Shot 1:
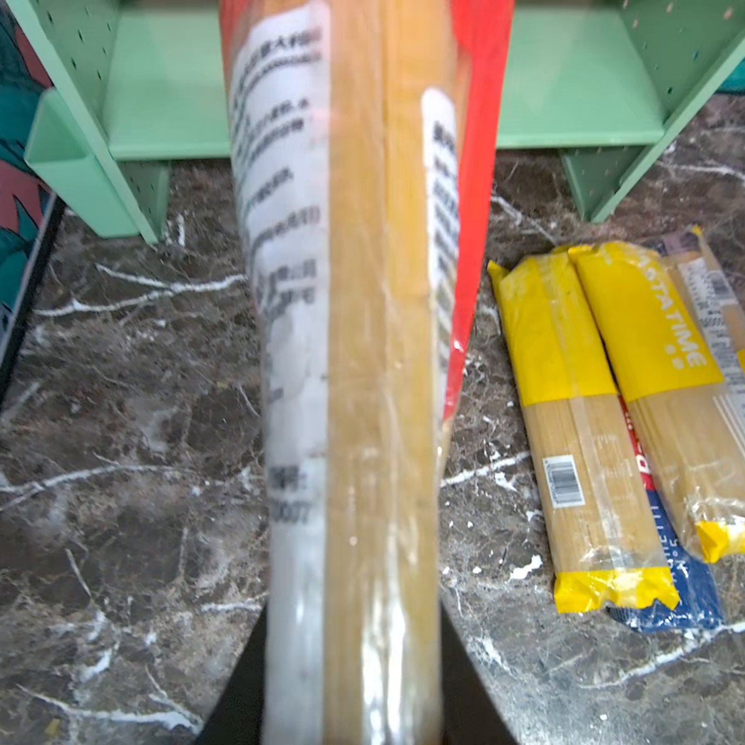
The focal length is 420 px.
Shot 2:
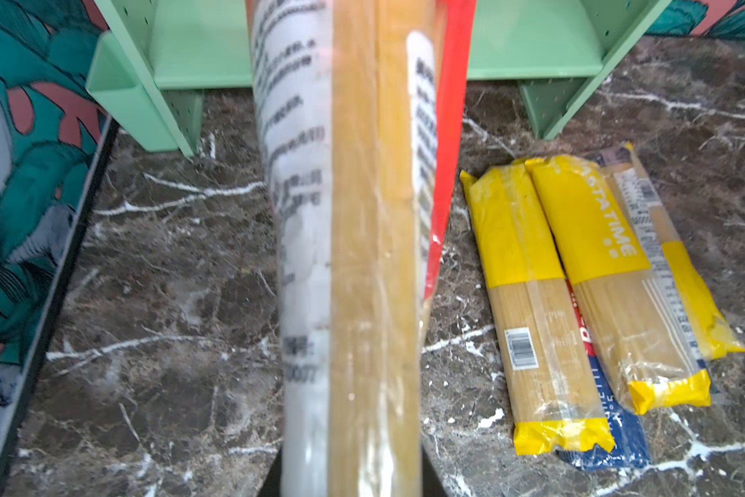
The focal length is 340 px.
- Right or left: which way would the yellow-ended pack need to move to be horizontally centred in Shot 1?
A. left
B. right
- A
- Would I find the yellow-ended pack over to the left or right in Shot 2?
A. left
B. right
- B
